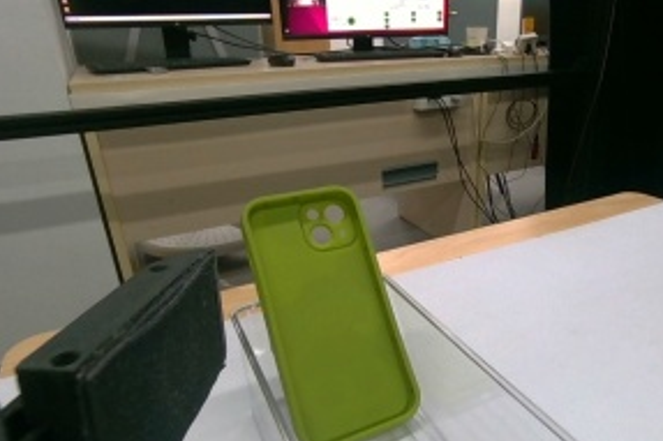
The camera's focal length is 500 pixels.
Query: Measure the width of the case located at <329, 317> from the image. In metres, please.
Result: 0.075m.
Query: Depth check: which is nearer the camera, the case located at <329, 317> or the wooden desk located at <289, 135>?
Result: The case.
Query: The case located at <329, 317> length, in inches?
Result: 6.1in.
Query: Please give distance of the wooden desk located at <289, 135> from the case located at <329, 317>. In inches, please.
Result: 48.2in.
